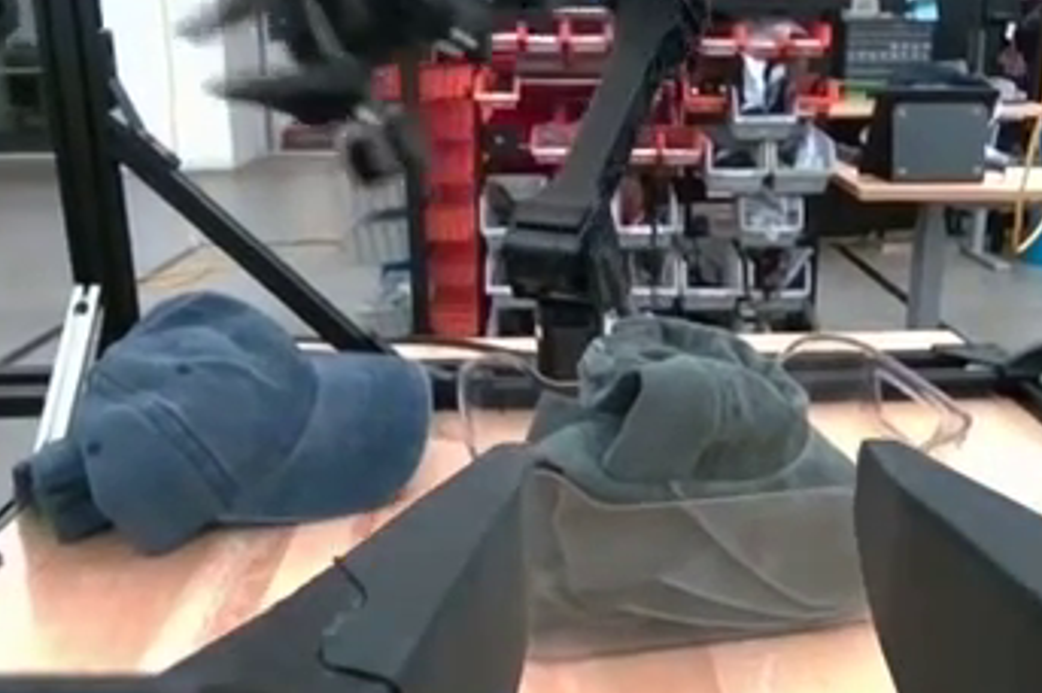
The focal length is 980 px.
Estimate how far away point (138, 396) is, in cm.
57.5
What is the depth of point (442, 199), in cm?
277.8
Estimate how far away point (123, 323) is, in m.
0.764
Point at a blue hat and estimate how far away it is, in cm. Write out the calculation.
Location: (226, 457)
Opposite edges: (87, 390), (390, 498)
Size in pixels = sqrt((390 - 87)^2 + (498 - 390)^2) = 322 px
True size: about 19.4 cm
Distance from the camera = focal length * true size / size in pixels = 980 * 19.4 / 322 = 59.0 cm
